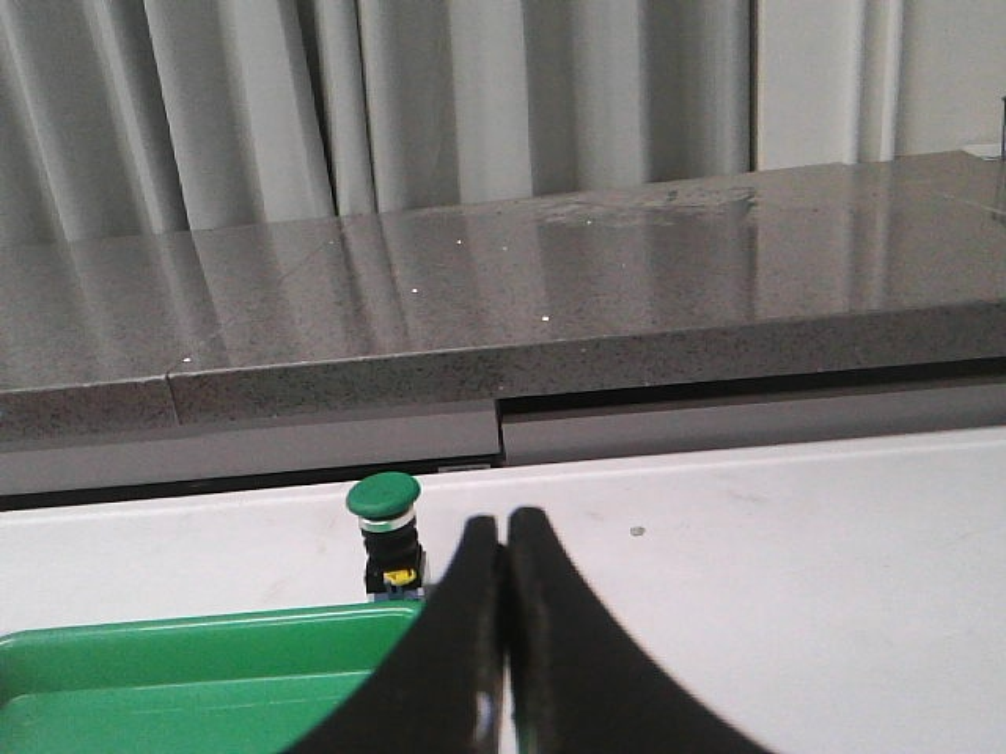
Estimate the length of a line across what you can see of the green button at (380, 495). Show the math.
Physical size ≈ 3.6 cm
Endpoints: (348, 495), (417, 495)
Size in pixels = 417 - 348 = 69 px
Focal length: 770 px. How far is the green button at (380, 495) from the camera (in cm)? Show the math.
Distance from the camera = focal length · physical size / size in pixels = 770 · 3.6 / 69 = 40.2 cm
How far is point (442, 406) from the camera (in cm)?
56.2
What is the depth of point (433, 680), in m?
0.07
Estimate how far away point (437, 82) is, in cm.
110.8
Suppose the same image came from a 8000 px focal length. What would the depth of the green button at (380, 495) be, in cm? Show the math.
Distance from the camera = focal length · physical size / size in pixels = 8000 · 3.6 / 69 = 417.4 cm
